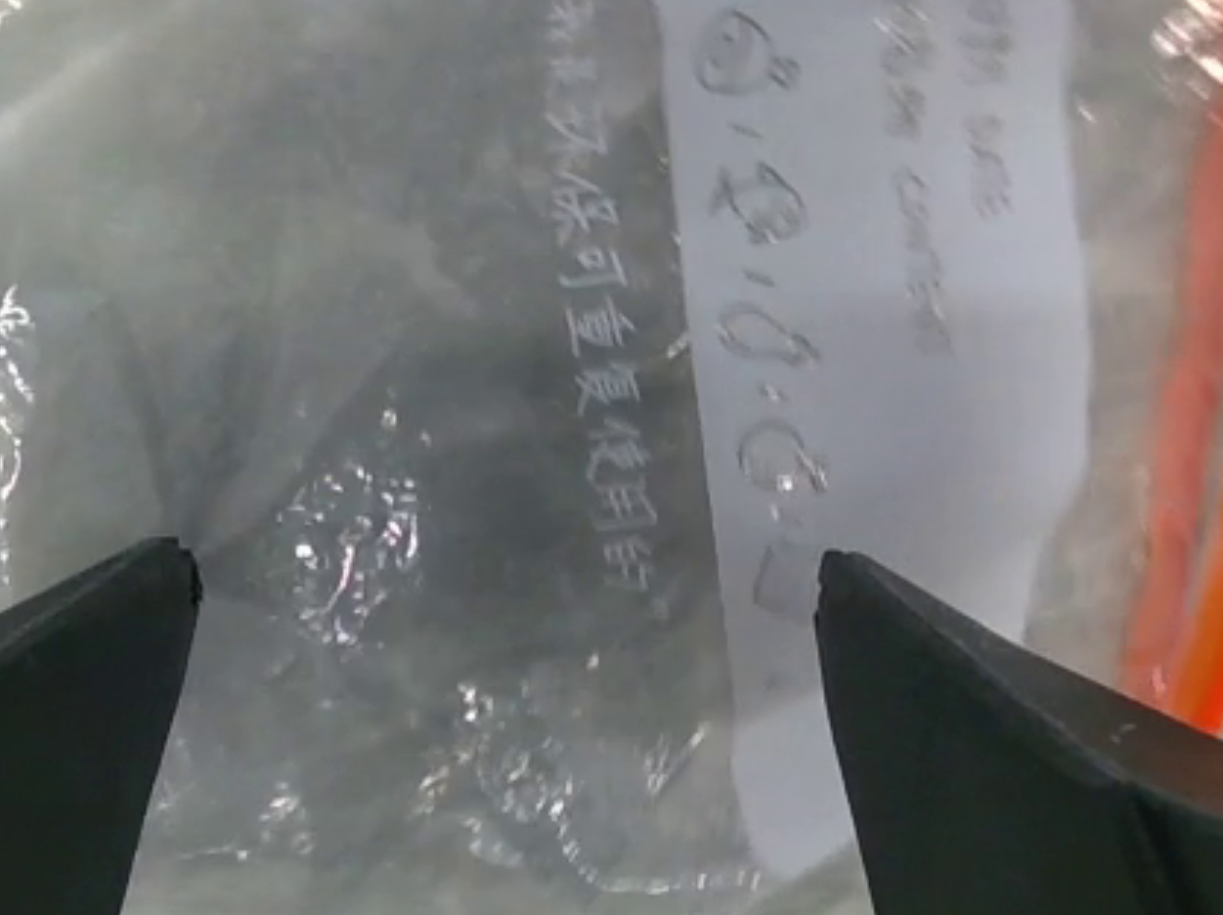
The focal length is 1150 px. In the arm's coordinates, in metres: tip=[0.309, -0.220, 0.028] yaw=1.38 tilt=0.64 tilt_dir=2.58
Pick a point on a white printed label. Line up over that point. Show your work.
White printed label: at (860, 77)
Spot straight below the gripper: (478, 529)
Gap right in the picture ≈ 0.051 m
Gap up in the picture ≈ 0.063 m
Picture right, in the arm's axes = (cos(yaw), sin(yaw)) = (cos(1.38), sin(1.38)) = (0.190, 0.982)
Picture up, in the arm's axes = (-sin(yaw), cos(yaw)) = (-0.982, 0.190)
Move = gap right × picture right + gap up × picture up = 0.051 × (0.190, 0.982) + 0.063 × (-0.982, 0.190) = (-0.052, 0.062) m
Goal = tip + move = (0.309, -0.220) + (-0.052, 0.062) = (0.257, -0.158) m
Distance to move = √((-0.052)² + 0.062²) = 0.081 m
Lined up before moving (within 0.02 m)? 0.081 ≥ 0.02, so no
